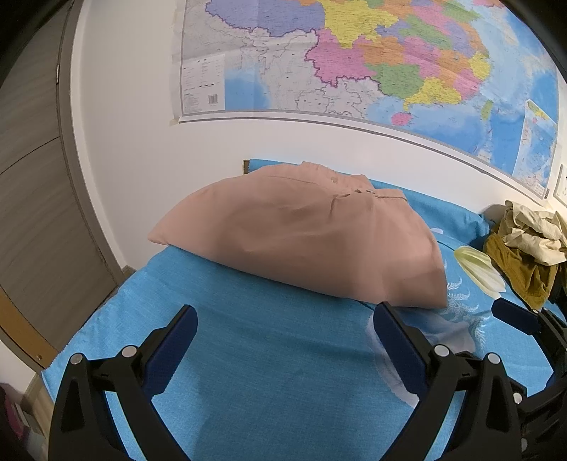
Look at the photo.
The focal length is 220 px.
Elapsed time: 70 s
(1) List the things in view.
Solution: A pink cloth, a blue floral cloth, a wall map, brown and beige fabric, a grey wood-grain panel and black gripper parts.
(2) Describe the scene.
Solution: A piece of dusty pink fabric lies on a surface covered with a blue cloth that has a pale floral print. A large colorful map hangs on the white wall behind it, and a grey wood-grain panel is at the left. Black gripper parts show along the bottom and right, with some brown and beige cloth at the right edge.
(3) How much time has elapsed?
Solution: 70 seconds
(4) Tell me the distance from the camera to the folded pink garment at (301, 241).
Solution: 9.5 inches
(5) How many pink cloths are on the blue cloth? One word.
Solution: One
